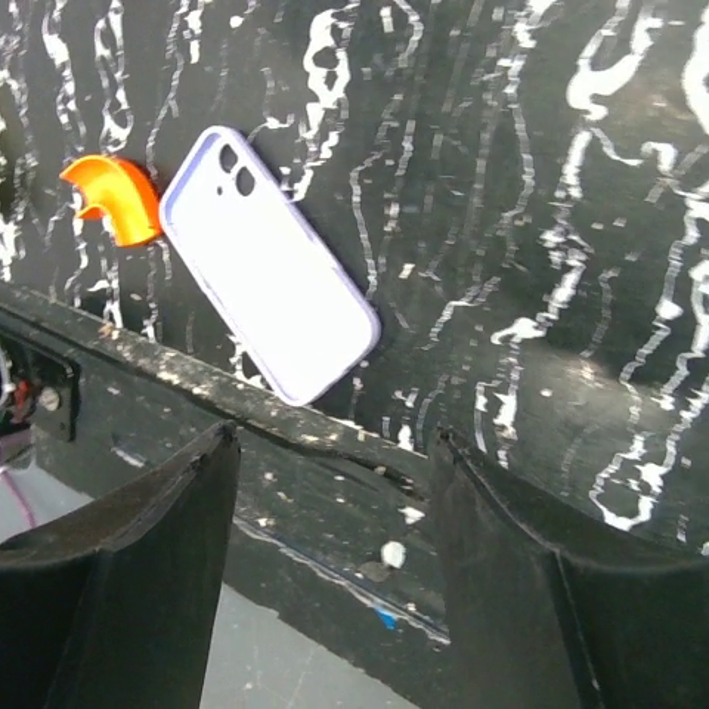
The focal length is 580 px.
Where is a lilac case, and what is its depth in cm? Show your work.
Position in the image: (279, 288)
Opposite edges: (184, 160), (342, 376)
Apparent span = sqrt((342 - 184)^2 + (376 - 160)^2) = 268 px
Real span: about 15.3 cm
Distance from the camera = focal length * real span / apparent span = 580 * 15.3 / 268 = 33.1 cm
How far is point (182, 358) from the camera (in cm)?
38.5
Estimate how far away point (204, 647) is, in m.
0.114
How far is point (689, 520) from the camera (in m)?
0.238
